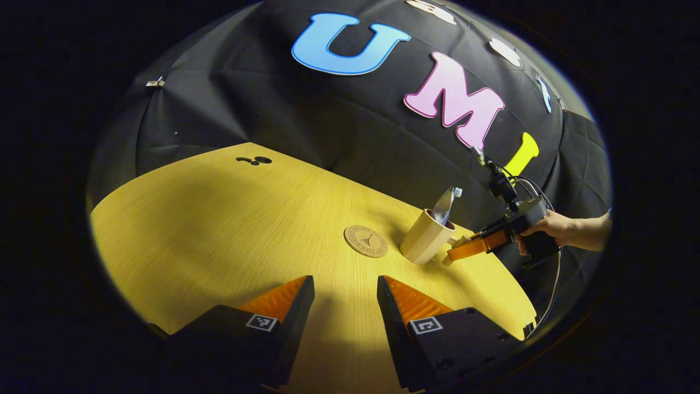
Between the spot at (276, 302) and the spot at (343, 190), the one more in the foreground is the spot at (276, 302).
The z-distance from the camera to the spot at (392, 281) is 13.1 centimeters.
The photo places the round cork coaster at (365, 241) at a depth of 30.6 centimeters.
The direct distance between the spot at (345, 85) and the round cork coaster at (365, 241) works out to 45.7 centimeters.
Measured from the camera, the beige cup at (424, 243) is 29.1 centimeters away.
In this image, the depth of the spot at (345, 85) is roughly 38.9 centimeters.
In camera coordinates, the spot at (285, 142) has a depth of 52.0 centimeters.
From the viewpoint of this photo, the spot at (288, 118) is 46.1 centimeters away.
